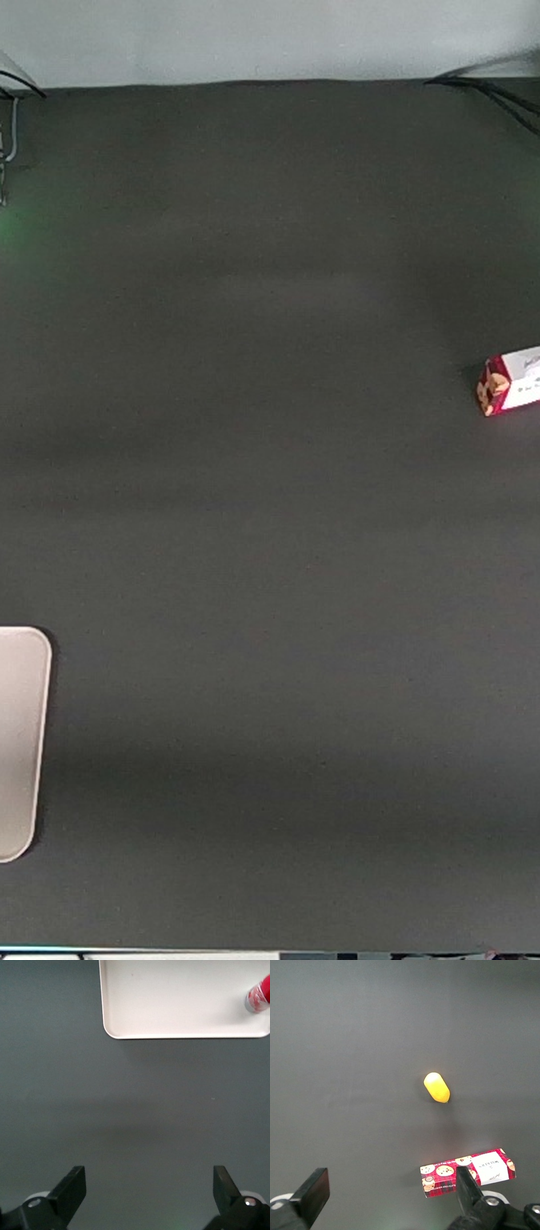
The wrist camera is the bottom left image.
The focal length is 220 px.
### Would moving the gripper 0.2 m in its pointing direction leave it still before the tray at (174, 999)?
yes

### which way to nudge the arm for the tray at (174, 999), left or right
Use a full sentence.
The tray at (174, 999) is positioned to the gripper's right.

